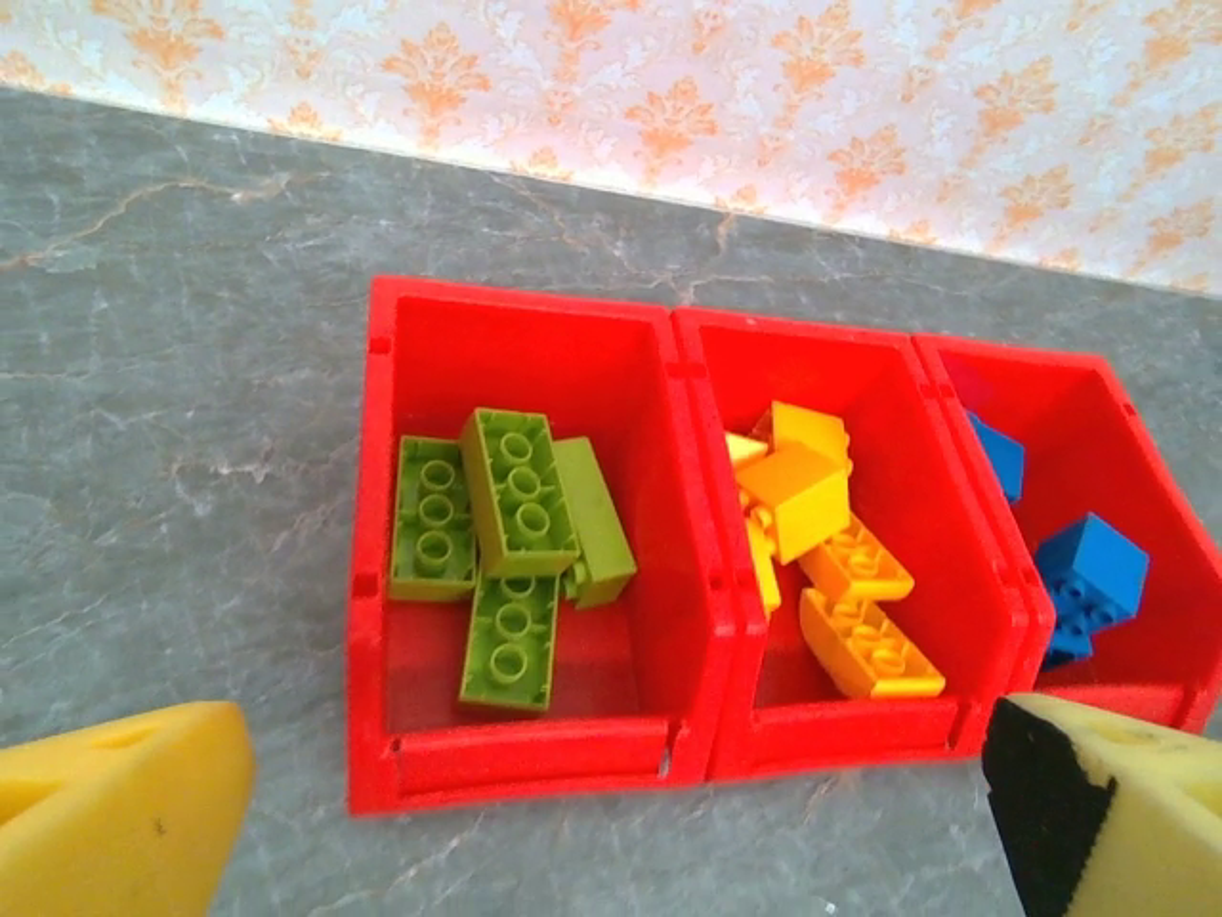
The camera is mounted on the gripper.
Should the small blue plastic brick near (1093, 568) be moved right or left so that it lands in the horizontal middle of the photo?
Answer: left
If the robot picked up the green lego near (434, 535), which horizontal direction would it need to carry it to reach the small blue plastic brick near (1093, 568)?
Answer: right
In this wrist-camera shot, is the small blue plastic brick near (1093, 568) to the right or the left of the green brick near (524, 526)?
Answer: right
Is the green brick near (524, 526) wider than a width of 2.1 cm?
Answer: yep
